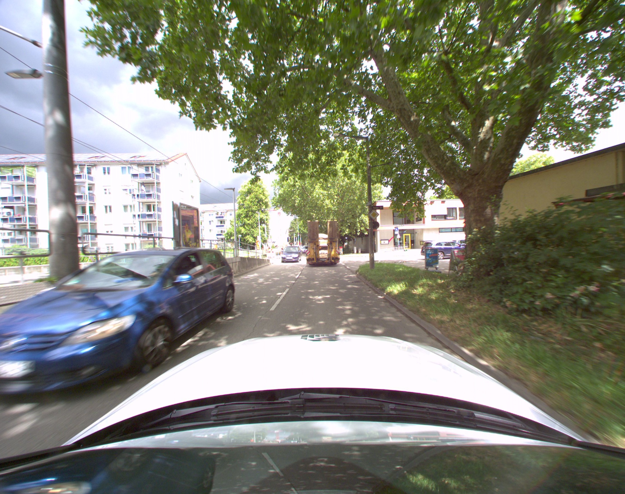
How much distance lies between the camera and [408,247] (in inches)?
1559

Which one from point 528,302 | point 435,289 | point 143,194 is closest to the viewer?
point 528,302

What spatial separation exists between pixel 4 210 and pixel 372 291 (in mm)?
52615

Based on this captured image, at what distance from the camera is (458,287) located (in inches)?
230

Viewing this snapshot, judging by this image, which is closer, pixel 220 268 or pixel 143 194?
pixel 220 268

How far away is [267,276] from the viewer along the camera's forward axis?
12.2 m

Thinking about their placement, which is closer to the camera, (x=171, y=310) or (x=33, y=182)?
(x=171, y=310)

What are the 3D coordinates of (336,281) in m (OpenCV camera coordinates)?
(0.84, 1.54, 10.19)

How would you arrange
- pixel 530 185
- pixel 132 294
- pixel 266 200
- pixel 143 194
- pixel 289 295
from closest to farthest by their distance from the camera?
pixel 132 294
pixel 289 295
pixel 530 185
pixel 143 194
pixel 266 200

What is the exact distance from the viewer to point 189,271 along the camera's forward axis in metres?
4.16

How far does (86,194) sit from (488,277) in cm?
4502

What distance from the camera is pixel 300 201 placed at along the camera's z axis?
37.4 m

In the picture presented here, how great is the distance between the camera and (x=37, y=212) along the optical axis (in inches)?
1303

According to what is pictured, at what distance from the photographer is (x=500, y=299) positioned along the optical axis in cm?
446

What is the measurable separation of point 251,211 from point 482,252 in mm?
57020

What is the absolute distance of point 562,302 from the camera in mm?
3609

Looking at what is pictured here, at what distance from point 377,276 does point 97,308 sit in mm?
7939

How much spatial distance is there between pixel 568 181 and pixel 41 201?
179ft

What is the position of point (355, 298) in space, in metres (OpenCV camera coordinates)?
(1.13, 1.50, 6.76)

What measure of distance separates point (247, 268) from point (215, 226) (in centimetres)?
6816

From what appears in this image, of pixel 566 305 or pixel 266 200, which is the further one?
pixel 266 200

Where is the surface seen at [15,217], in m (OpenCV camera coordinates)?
(-40.50, -3.66, 31.38)

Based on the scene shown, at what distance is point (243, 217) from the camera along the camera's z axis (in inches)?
2284
